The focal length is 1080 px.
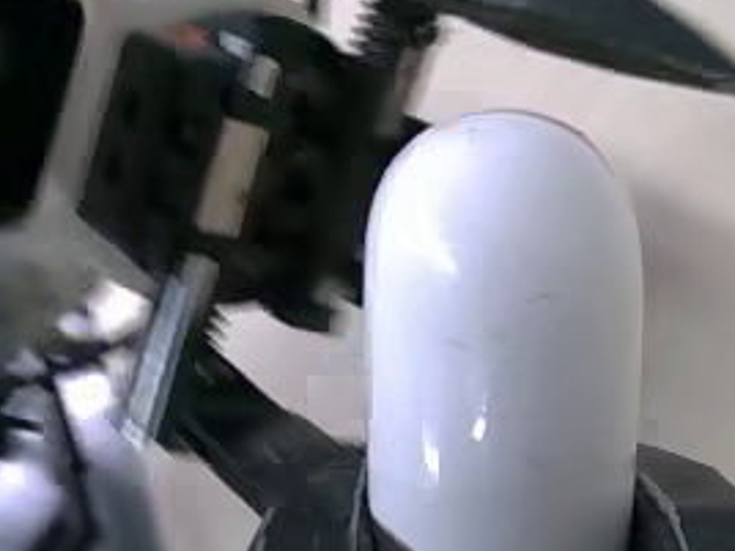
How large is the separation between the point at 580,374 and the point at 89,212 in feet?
0.429

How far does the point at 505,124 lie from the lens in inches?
3.33

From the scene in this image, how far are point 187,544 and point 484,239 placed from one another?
288mm

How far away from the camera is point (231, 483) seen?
182 millimetres

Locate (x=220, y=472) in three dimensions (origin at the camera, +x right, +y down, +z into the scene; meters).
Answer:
(-0.025, 0.034, 0.184)

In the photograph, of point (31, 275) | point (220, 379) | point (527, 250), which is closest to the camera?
point (527, 250)

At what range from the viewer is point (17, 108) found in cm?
17.1

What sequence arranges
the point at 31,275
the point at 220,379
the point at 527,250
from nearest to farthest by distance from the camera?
the point at 527,250 → the point at 220,379 → the point at 31,275

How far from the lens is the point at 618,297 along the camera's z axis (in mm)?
80

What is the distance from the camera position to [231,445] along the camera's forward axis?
0.182 meters

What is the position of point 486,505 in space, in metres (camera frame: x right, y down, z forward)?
(0.009, 0.016, 0.075)

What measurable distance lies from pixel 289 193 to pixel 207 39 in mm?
29

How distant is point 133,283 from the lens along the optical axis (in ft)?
0.647

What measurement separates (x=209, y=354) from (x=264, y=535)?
0.376ft

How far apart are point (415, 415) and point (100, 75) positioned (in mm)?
125

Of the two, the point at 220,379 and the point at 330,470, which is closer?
the point at 330,470

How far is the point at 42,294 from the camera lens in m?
0.287

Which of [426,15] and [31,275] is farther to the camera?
[31,275]

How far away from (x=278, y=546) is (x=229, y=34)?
0.414 ft

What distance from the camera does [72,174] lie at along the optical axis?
18.5 centimetres

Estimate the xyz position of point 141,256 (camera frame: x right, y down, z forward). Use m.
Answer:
(-0.039, -0.003, 0.185)

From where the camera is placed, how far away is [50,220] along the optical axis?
7.27 inches

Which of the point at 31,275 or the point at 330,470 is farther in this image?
the point at 31,275
